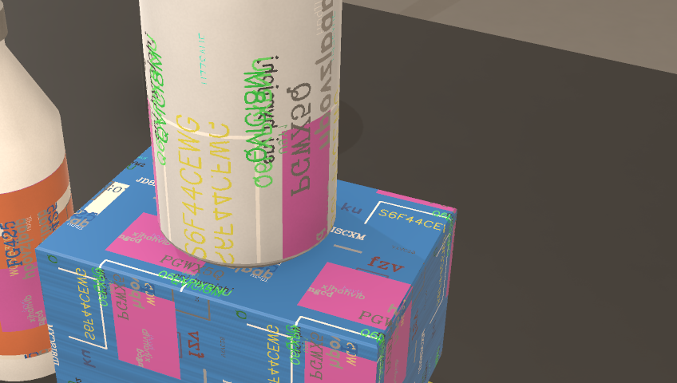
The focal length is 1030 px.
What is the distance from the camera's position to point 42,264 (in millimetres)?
373

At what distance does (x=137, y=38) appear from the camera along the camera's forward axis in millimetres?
879

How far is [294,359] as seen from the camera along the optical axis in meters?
0.348

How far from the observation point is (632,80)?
2.743 ft

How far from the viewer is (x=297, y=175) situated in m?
0.344

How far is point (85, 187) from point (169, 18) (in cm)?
39.2

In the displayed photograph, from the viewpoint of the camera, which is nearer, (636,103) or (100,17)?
(636,103)

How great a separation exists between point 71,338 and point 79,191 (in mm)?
304

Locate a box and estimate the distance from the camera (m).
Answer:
(247, 315), 0.346 m

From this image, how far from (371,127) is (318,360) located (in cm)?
43.2

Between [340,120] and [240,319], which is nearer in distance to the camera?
[240,319]

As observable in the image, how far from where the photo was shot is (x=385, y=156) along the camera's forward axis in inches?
28.62

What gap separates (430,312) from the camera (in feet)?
1.301

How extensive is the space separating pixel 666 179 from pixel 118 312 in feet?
1.508

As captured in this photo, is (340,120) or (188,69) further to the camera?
(340,120)

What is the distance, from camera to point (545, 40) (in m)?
2.390

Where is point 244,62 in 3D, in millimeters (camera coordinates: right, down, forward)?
(-29, -39, 315)

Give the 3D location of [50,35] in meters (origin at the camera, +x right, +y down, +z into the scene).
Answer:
(-0.246, -0.133, 0.880)
